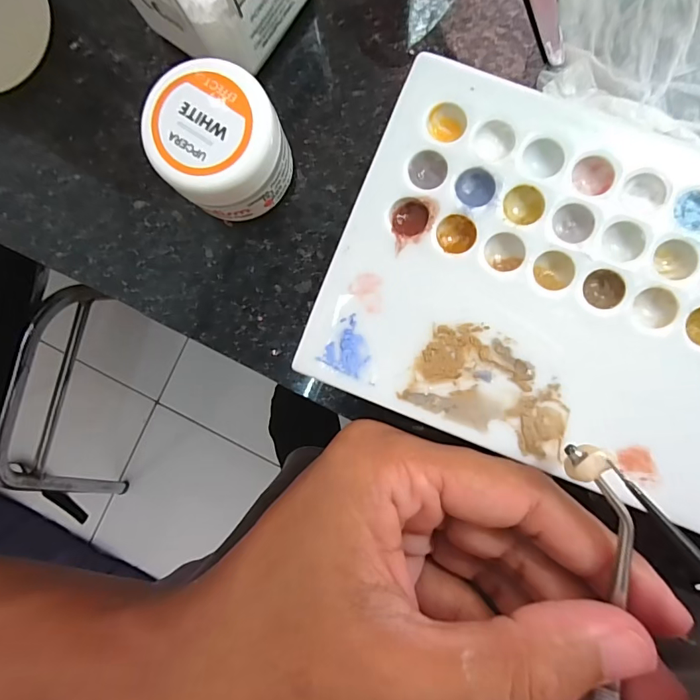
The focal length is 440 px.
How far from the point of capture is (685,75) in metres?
0.125

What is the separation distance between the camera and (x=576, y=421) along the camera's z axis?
11.8 cm

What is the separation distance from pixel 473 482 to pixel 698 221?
0.297 ft

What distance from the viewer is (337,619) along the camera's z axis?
103mm

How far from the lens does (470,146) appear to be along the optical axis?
0.121 m

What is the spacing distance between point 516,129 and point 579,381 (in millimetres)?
69

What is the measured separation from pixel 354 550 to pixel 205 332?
0.251 ft

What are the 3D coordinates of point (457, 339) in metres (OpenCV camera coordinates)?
(0.029, -0.003, 0.120)

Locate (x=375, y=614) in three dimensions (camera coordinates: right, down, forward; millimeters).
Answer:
(6, 62, 103)

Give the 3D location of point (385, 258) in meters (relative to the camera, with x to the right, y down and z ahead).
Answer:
(0.010, -0.025, 0.121)

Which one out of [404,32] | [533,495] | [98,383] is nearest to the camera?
[533,495]

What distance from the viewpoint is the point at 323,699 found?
95 millimetres

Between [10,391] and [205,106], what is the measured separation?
59.8cm

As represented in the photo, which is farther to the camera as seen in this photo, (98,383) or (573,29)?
(98,383)

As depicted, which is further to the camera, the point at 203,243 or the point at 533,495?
the point at 203,243

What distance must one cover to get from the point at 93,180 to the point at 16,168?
0.086ft

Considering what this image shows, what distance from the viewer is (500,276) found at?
0.119 m

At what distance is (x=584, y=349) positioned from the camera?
0.386 ft

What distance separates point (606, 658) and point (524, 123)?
12.9 centimetres

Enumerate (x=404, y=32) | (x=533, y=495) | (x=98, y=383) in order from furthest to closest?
(x=98, y=383) > (x=404, y=32) > (x=533, y=495)

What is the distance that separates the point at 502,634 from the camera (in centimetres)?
9.7

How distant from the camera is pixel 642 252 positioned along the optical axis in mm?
117
